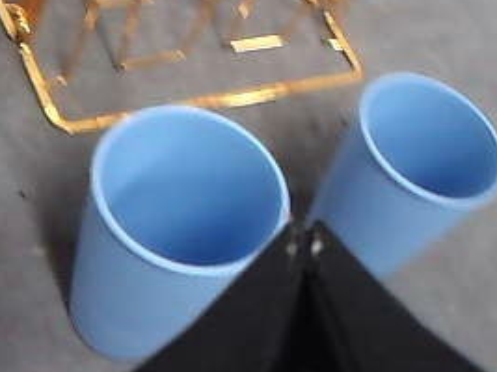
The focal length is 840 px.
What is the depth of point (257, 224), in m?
0.38
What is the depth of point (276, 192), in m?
0.37
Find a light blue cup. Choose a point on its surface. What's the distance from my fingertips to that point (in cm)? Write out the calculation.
Where the fingertips would meet: at (303, 250), depth ≈ 13.3 cm
Light blue cup: at (188, 198), depth ≈ 40.1 cm
Ahead = object depth - fingertip depth = 40.1 - 13.3 = 26.8 cm
Right of the fingertips ≈ -5.4 cm
Down from the fingertips ≈ 2.9 cm
Total distance = √(ahead² + right² + down²) = √(26.8² + (-5.4)² + 2.9²) = 27.5 cm
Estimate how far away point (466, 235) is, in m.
0.54
